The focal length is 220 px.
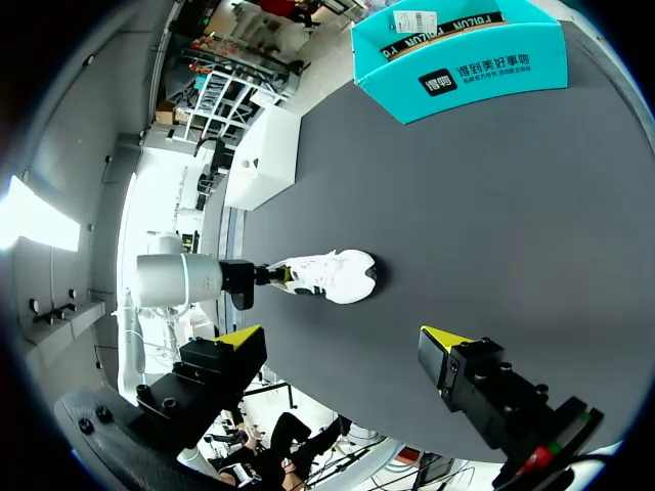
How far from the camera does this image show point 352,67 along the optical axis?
1767 millimetres

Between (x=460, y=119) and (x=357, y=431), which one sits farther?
(x=357, y=431)

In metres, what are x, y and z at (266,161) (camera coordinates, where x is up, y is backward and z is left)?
(0.284, -0.601, 0.239)

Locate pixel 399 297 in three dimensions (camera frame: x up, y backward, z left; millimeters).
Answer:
(-84, -381, -105)

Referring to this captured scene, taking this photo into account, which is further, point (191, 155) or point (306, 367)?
point (191, 155)

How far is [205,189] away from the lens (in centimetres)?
309.2

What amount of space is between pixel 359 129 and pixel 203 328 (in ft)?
15.709

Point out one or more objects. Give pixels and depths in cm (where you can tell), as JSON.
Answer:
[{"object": "shoebox", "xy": [450, 77]}, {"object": "shoe", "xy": [322, 277], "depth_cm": 42.9}]

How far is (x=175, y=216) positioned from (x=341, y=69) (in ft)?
11.897

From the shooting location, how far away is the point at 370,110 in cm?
46.6

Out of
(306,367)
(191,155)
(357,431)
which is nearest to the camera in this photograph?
(306,367)

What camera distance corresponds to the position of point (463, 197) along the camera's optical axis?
308mm

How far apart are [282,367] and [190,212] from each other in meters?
3.769

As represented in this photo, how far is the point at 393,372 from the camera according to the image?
0.368 metres

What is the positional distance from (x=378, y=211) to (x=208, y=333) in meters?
4.826

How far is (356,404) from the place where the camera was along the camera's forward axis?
0.419m

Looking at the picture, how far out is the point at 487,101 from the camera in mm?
258

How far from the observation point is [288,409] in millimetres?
2057
